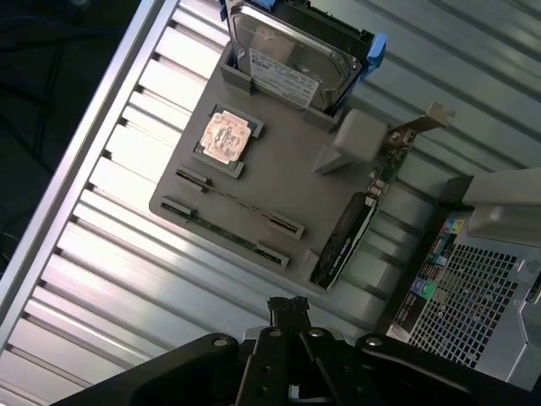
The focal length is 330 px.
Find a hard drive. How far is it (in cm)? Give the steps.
Position in the image: (299, 54)
Edges: (227, 17), (358, 81)
Size in pixels = sqrt((358 - 227)^2 + (81 - 17)^2) = 146 px
Real size: about 10.3 cm
Depth = focal length * real size / size in pixels = 330 * 10.3 / 146 = 23.3 cm
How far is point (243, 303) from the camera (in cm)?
36.6
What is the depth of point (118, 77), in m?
0.358
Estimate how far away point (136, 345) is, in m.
0.365
